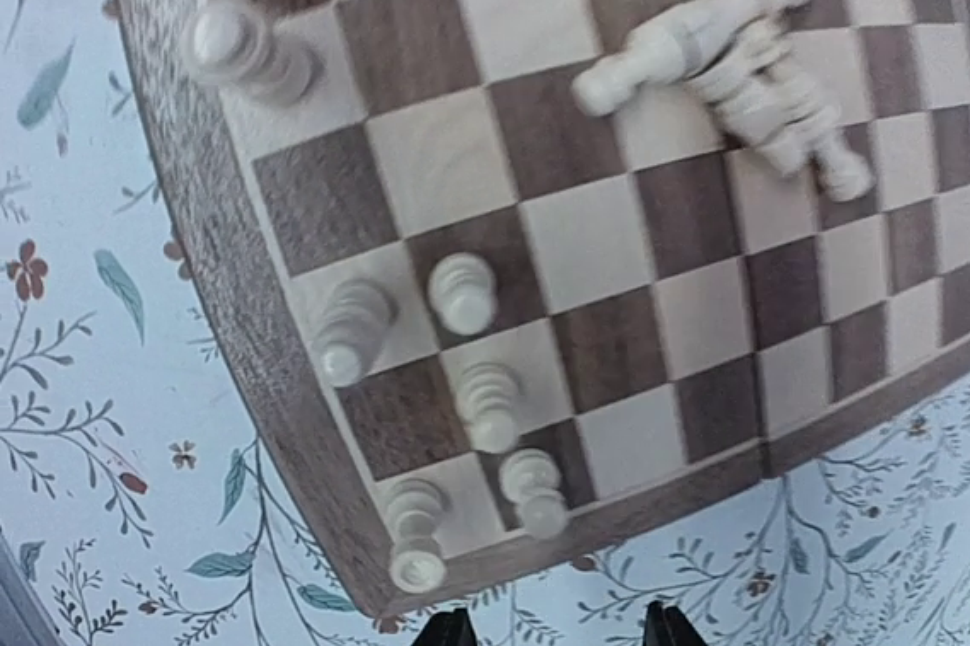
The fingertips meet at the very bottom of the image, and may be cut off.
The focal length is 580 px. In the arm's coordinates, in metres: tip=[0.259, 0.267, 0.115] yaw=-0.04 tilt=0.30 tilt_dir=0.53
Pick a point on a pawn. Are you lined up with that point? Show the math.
Pawn: pixel (529, 472)
Spot straight below the gripper: (489, 458)
Error right in the image ≈ 0.010 m
Error up in the image ≈ -0.003 m
Image right, in the arm's axes = (cos(yaw), sin(yaw)) = (cos(-0.04), sin(-0.04)) = (0.999, -0.040)
Image up, in the arm's axes = (-sin(yaw), cos(yaw)) = (0.040, 0.999)
Move = error right × image right + error up × image up = 0.010 × (0.999, -0.040) + (-0.003) × (0.040, 0.999) = (0.010, -0.003) m
Target = tip + move = (0.259, 0.267) + (0.010, -0.003) = (0.269, 0.264) m
Distance to move = √(0.010² + (-0.003)²) = 0.010 m
Lined up (within 0.02 m)? 0.010 < 0.02, so yes
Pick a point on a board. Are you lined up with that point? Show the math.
Board: pixel (710, 323)
Spot straight below the gripper: (489, 458)
Error right in the image ≈ 0.066 m
Error up in the image ≈ 0.034 m
Image right, in the arm's axes = (cos(yaw), sin(yaw)) = (cos(-0.04), sin(-0.04)) = (0.999, -0.040)
Image up, in the arm's axes = (-sin(yaw), cos(yaw)) = (0.040, 0.999)
Move = error right × image right + error up × image up = 0.066 × (0.999, -0.040) + 0.034 × (0.040, 0.999) = (0.067, 0.031) m
Target = tip + move = (0.259, 0.267) + (0.067, 0.031) = (0.326, 0.298) m
Distance to move = √(0.067² + 0.031²) = 0.074 m
Lined up (within 0.02 m)? 0.074 ≥ 0.02, so no
